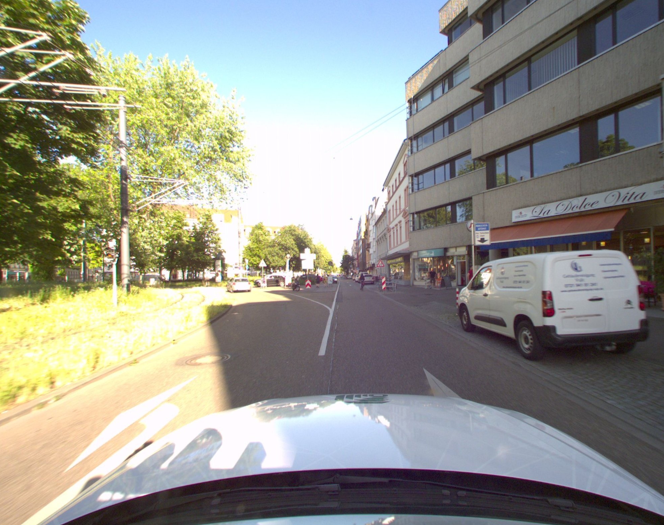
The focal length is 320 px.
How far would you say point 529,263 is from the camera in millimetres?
5403

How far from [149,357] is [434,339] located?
5916mm

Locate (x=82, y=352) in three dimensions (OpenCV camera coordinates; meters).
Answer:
(-4.28, 1.55, 5.95)

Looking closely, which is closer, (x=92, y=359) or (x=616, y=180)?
(x=92, y=359)

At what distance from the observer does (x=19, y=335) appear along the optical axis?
8795 mm

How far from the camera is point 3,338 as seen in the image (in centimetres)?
851

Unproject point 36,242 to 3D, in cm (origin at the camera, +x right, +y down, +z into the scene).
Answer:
(-1289, -83, 1541)

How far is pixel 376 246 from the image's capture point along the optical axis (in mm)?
67536

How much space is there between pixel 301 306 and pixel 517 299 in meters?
11.1

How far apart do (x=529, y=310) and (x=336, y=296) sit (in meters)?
17.1

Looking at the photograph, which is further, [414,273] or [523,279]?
[414,273]

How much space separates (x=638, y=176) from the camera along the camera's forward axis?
1059 cm

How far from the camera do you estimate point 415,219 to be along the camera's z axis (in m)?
33.6

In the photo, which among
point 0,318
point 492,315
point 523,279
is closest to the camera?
point 523,279

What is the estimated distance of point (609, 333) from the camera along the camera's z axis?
4718 millimetres

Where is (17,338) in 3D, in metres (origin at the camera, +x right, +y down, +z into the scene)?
(-7.73, 1.88, 8.66)

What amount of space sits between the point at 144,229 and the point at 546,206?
3034 centimetres

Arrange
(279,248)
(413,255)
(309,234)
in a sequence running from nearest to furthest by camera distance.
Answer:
(413,255) → (279,248) → (309,234)

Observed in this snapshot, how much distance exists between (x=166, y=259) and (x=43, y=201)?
5009 centimetres

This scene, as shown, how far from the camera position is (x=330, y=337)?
7.67 meters

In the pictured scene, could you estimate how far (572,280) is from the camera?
4.91 metres

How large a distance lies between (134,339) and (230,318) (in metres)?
5.45
